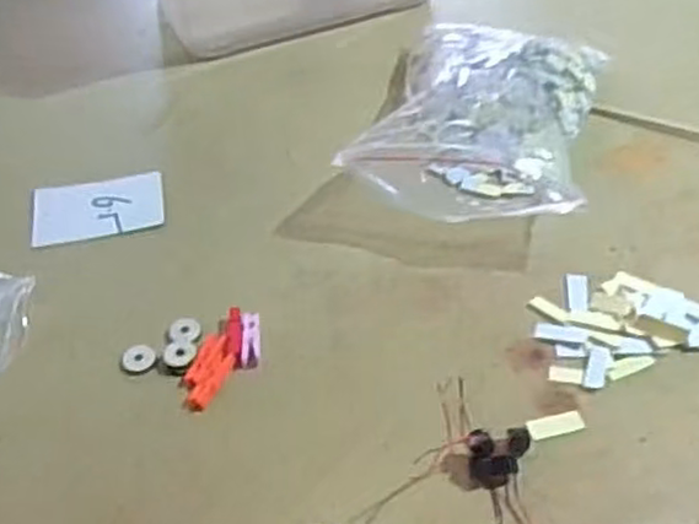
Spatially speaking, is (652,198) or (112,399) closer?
(112,399)

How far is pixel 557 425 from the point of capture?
0.437 m

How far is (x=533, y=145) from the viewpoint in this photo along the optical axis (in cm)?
59.3

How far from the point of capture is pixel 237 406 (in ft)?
1.485

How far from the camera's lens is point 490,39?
0.639 meters

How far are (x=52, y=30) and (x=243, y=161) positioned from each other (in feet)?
1.088

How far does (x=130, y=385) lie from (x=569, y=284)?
263 millimetres

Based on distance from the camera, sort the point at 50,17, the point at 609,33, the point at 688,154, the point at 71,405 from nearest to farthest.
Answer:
1. the point at 71,405
2. the point at 688,154
3. the point at 609,33
4. the point at 50,17

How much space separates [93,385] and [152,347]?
0.040 m

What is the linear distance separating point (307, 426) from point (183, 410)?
70mm

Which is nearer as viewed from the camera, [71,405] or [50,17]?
[71,405]

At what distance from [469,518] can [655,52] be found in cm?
45.9

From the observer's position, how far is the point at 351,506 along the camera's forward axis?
1.332 ft

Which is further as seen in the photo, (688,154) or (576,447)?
(688,154)

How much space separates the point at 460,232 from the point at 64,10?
513 millimetres

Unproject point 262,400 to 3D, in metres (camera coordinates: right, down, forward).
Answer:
(-0.048, 0.077, 0.455)

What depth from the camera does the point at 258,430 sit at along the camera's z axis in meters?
0.441

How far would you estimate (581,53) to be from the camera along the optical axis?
64.9 cm

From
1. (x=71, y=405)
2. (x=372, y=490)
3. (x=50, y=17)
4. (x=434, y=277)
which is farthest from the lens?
(x=50, y=17)

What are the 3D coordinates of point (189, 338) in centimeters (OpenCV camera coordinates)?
(-9.4, 4.5, 48.4)

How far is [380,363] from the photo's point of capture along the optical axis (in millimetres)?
469

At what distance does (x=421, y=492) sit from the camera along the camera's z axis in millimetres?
412

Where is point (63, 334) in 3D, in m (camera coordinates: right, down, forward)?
(-0.173, 0.044, 0.493)
